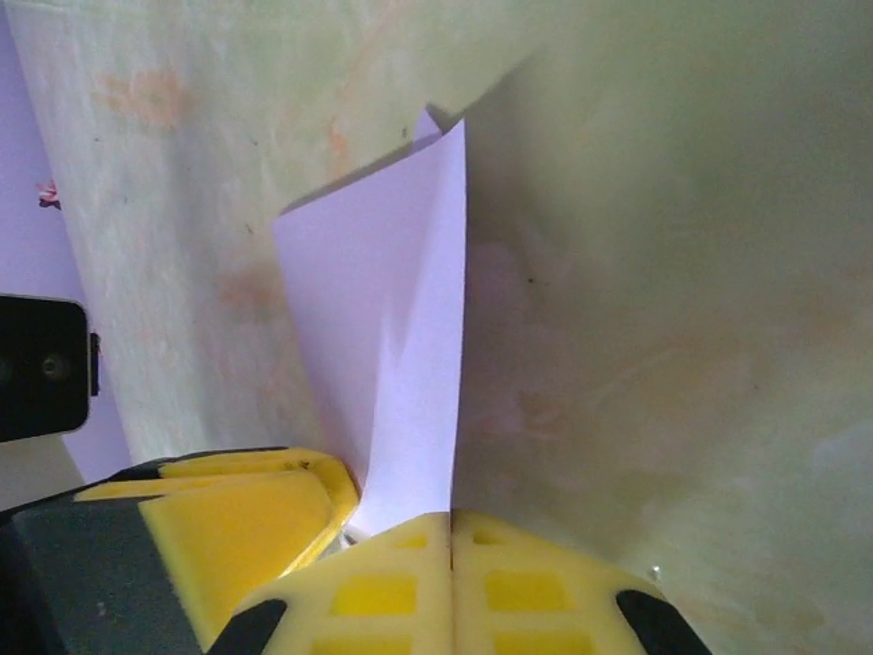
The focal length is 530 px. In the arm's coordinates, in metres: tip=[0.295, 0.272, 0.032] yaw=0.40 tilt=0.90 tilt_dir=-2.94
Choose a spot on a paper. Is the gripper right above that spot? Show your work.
Paper: pixel (371, 253)
Where the gripper would land: (525, 494)
Error right in the picture ≈ -0.044 m
Error up in the picture ≈ 0.044 m
Picture right, in the arm's axes = (cos(yaw), sin(yaw)) = (cos(0.40), sin(0.40)) = (0.921, 0.389)
Picture up, in the arm's axes = (-sin(yaw), cos(yaw)) = (-0.389, 0.921)
Move = error right × picture right + error up × picture up = -0.044 × (0.921, 0.389) + 0.044 × (-0.389, 0.921) = (-0.058, 0.023) m
New position = tip + move = (0.295, 0.272) + (-0.058, 0.023) = (0.237, 0.295) m
Distance to move = √((-0.058)² + 0.023²) = 0.062 m
Lined up (within 0.02 m)? 0.062 ≥ 0.02, so no
